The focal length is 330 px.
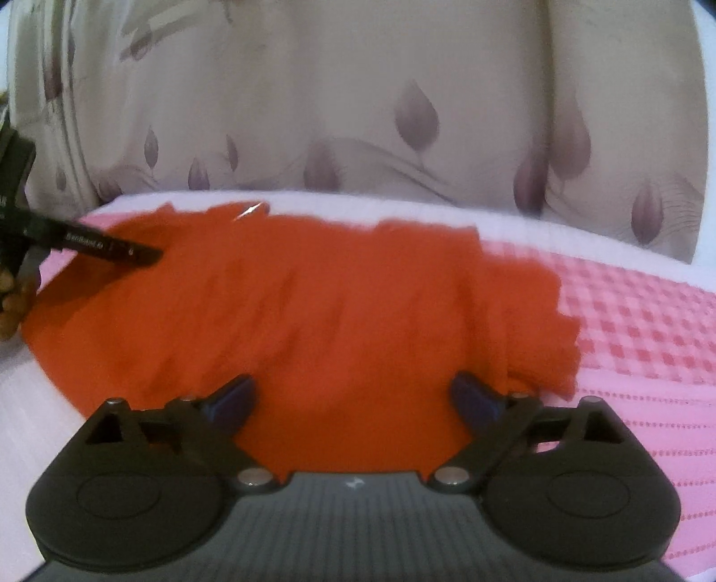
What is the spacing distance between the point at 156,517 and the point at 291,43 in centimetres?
45.6

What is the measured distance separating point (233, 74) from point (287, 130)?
12.8 centimetres

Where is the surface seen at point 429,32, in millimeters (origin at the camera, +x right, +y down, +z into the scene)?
(74, -291, 265)

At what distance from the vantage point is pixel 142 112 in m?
0.439

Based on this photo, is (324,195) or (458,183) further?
(324,195)

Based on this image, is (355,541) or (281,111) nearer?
(355,541)

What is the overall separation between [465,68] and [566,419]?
34.9 centimetres

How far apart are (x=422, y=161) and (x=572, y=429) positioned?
1.132ft

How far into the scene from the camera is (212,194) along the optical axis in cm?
48.1

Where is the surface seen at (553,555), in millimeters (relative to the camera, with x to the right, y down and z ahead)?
(29, 37, 32)

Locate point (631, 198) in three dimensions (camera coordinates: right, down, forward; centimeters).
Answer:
(28.9, -11.1, 25.5)

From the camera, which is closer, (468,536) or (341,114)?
(468,536)

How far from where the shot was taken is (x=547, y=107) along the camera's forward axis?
0.264m

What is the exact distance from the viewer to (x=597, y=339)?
0.193m

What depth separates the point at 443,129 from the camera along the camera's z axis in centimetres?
32.3

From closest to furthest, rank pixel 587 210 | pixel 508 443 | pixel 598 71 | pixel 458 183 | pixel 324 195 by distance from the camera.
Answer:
pixel 508 443 → pixel 598 71 → pixel 587 210 → pixel 458 183 → pixel 324 195

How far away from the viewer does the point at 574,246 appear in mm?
300

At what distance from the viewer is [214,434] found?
0.069 metres

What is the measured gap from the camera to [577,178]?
0.278 m

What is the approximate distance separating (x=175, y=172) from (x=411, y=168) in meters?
0.419

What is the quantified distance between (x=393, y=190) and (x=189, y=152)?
1.162 feet

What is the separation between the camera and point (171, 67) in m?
0.375

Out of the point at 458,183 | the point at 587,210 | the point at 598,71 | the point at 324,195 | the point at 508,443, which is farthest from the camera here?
the point at 324,195
